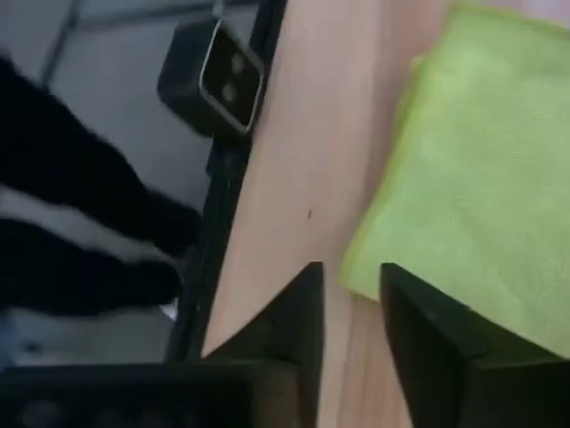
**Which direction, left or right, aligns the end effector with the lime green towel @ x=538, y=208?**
Right.

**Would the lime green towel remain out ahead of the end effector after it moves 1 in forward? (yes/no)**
Yes.

